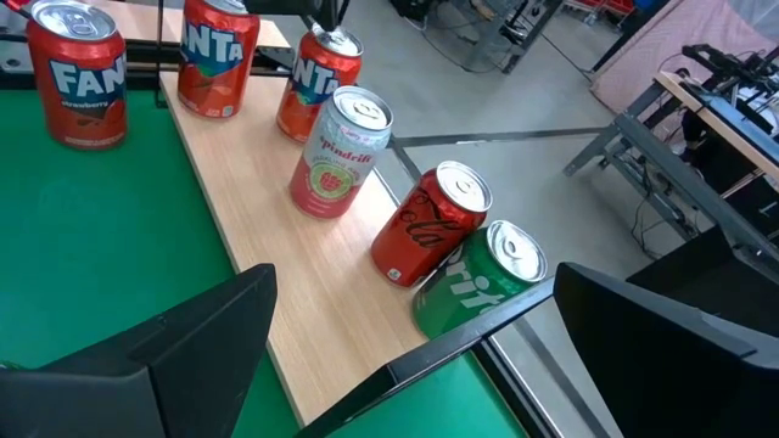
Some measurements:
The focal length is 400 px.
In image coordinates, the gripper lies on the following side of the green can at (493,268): left.
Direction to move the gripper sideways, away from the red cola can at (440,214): left.
